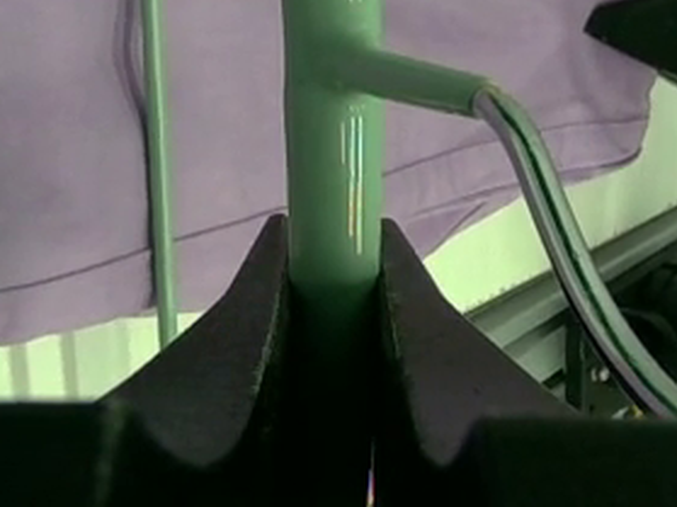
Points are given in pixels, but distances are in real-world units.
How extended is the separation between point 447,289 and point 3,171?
0.225 m

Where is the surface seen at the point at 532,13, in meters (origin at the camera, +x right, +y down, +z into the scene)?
(0.077, -0.095, 0.370)

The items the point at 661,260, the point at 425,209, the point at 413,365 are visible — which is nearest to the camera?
the point at 413,365

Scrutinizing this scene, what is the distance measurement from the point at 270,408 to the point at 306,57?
0.039 m

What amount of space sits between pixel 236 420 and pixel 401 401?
1.5 cm

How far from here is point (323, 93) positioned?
10.7 centimetres

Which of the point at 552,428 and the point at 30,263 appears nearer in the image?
the point at 552,428

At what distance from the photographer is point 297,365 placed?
0.116 m

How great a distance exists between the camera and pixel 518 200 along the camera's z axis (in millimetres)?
418

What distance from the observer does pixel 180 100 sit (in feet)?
0.749

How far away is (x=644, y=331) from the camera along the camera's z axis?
1.719 ft

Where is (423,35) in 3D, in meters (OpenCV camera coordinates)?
(0.029, -0.076, 0.324)

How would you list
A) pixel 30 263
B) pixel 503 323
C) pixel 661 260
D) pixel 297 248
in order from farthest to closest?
pixel 661 260
pixel 503 323
pixel 30 263
pixel 297 248

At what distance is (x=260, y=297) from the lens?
115 mm

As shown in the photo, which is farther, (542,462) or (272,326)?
(272,326)

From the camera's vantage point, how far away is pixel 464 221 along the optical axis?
0.374 meters

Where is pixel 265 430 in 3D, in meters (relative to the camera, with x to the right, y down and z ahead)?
(-0.007, 0.016, 0.089)

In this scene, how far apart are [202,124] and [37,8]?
0.183 feet

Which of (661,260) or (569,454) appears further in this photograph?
(661,260)

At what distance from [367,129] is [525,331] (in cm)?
34.5

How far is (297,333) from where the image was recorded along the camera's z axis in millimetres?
116

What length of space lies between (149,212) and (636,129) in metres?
0.282

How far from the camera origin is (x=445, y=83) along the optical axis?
0.106 meters
